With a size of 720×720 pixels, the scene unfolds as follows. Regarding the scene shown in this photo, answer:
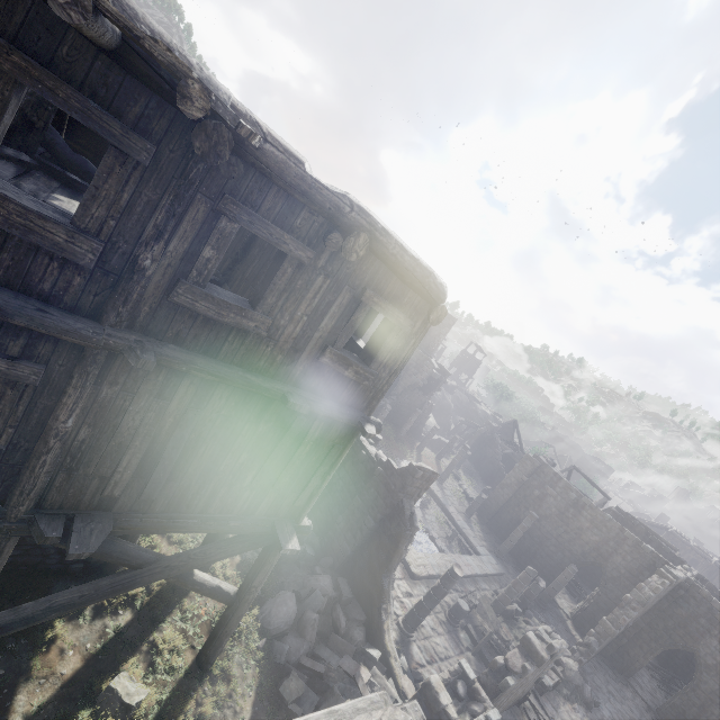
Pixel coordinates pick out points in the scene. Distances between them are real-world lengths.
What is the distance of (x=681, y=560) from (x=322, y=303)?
123 ft

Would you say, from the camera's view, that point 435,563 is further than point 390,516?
Yes

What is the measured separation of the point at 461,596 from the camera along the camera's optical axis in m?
17.6

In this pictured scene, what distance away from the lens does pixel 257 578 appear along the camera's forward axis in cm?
783

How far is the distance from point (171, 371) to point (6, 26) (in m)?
3.45

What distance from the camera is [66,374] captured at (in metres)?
4.25

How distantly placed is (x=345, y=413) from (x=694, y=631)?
26552 mm

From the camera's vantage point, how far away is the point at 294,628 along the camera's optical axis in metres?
10.5

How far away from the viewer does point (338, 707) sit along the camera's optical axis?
3.76 metres

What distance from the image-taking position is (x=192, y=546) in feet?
34.7

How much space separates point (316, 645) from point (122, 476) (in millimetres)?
8823

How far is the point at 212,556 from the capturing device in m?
6.88

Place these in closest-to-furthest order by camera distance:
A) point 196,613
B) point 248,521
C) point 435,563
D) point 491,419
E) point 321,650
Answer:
point 248,521, point 196,613, point 321,650, point 435,563, point 491,419

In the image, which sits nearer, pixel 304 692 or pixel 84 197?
pixel 84 197

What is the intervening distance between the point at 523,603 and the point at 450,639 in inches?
301

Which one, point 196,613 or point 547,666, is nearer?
point 196,613

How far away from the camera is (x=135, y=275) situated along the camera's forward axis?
13.5 feet

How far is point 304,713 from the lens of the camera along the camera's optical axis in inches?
346

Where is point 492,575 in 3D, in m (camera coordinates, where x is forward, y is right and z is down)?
(21.81, 8.01, 13.05)

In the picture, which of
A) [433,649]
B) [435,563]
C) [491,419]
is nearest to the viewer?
[433,649]

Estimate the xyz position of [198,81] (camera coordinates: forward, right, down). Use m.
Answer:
(2.63, -1.18, -2.03)

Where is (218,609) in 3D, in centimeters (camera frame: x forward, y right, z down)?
(961, -377, 665)

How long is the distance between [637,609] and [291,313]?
2371cm
